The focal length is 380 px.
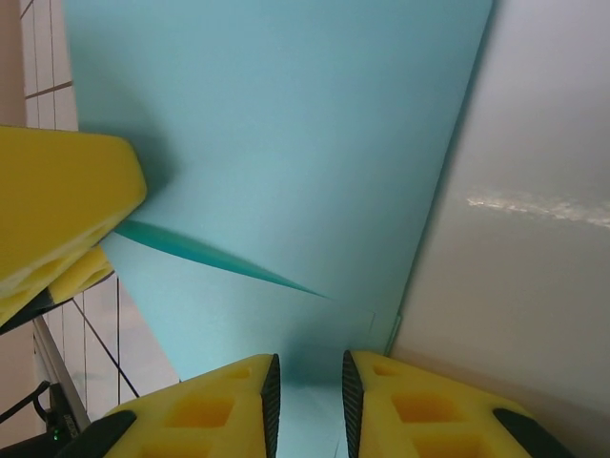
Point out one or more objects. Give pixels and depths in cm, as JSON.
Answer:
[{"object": "bench", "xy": [534, 191], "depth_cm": 6.6}]

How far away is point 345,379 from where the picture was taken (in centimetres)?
8.7

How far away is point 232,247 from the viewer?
0.329 feet

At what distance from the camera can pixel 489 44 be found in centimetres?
7.0

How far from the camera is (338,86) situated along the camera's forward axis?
0.078 metres

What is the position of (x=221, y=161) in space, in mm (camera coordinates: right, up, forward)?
(-21, 18, 96)

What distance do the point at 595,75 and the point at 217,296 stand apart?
9.6cm

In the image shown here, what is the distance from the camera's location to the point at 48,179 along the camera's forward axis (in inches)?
2.96

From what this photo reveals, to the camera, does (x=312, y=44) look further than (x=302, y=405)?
No

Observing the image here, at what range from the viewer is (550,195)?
0.212ft

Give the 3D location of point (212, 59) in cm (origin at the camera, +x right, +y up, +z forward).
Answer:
(-2.2, 4.1, 9.0)

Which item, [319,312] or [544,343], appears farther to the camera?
[319,312]

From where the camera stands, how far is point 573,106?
0.061 metres

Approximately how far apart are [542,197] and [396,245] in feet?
0.095

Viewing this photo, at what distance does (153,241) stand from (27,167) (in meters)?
0.040

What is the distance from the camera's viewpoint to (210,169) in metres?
0.097

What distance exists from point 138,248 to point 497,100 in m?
0.100
